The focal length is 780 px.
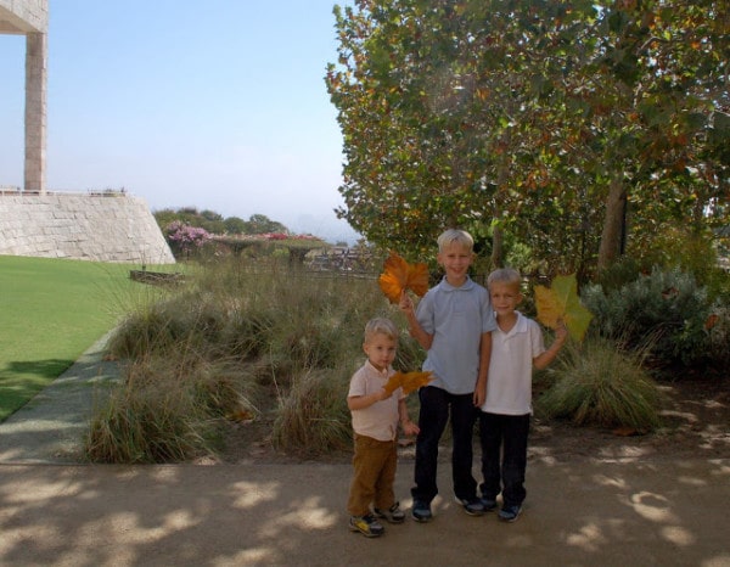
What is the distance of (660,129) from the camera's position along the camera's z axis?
19.3 ft

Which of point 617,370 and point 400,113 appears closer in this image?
point 617,370

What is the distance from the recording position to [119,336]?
26.4 ft

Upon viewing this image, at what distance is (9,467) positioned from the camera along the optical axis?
15.2ft

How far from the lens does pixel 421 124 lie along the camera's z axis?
349 inches

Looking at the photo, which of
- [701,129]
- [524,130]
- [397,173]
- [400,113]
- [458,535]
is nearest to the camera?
[458,535]

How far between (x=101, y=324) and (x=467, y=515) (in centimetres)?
738

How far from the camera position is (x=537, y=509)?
417 cm

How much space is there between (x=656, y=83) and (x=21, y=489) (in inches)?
238

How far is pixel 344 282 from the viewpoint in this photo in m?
9.67

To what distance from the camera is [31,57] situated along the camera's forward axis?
3103 centimetres

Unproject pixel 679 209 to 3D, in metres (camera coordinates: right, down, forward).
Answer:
(3.94, -0.92, 9.73)

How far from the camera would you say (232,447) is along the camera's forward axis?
17.4 feet

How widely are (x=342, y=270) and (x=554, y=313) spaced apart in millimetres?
7825

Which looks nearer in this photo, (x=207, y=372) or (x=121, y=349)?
(x=207, y=372)

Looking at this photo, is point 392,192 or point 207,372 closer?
point 207,372

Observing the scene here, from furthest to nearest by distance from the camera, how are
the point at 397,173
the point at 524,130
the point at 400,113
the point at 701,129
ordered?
the point at 397,173 > the point at 400,113 > the point at 524,130 > the point at 701,129

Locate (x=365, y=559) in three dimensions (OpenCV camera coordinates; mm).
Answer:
(3, 1260, 3547)

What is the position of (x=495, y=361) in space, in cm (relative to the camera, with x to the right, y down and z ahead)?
(68, 41, 405)

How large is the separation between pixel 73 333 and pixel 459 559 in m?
7.04

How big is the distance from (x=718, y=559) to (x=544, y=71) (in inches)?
200

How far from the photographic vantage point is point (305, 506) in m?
4.16

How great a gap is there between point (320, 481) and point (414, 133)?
7.97m
